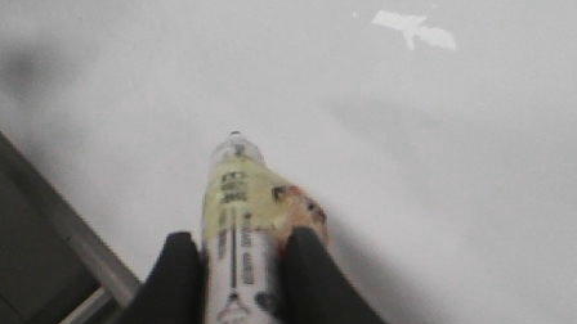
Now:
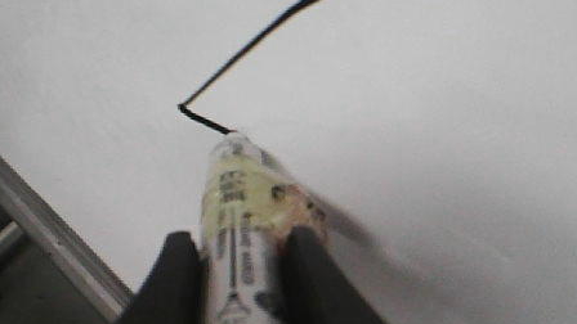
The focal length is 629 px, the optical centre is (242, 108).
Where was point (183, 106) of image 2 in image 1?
hidden
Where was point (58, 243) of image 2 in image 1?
hidden
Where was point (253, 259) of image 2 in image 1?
moved
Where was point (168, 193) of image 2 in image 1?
hidden
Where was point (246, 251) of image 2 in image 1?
moved
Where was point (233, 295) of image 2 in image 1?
moved
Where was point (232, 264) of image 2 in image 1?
moved
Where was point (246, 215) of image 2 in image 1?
moved
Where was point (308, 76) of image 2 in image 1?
[369, 173]
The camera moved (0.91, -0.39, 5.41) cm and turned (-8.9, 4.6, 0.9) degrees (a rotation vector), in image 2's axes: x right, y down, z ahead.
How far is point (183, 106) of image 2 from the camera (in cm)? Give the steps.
In image 1: hidden, so can't triangulate
Estimated depth ≈ 21.8 cm
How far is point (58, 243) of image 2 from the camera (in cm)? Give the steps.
In image 1: hidden, so can't triangulate
Estimated depth ≈ 28.3 cm
